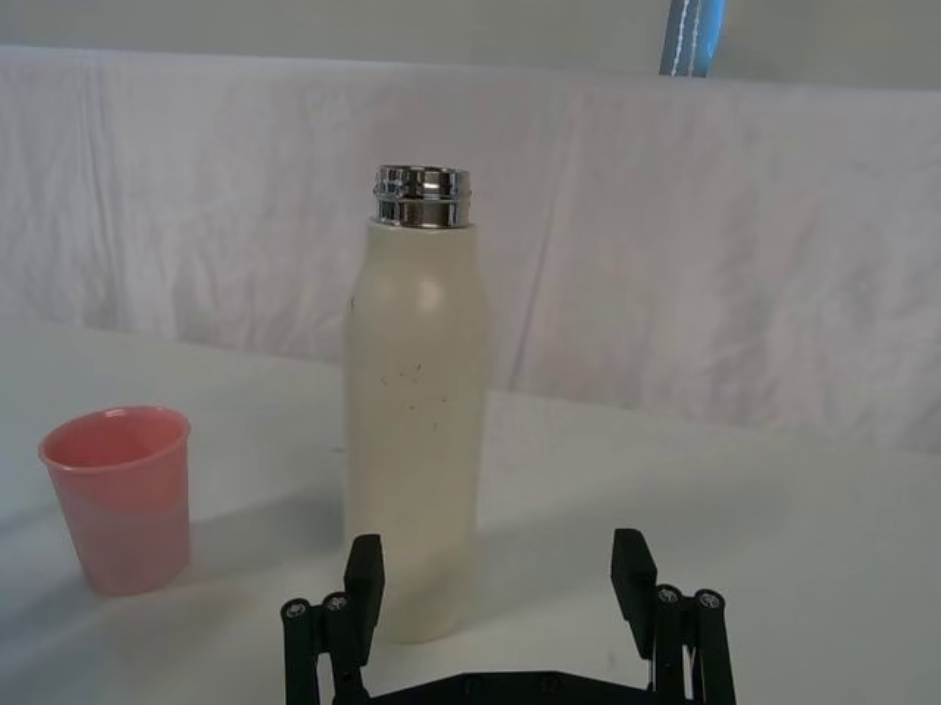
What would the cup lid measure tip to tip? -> 10.0 cm
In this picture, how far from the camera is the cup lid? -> 28.0 cm
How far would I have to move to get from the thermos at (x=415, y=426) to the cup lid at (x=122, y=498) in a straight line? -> 15.6 cm
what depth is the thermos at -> 24.6 cm
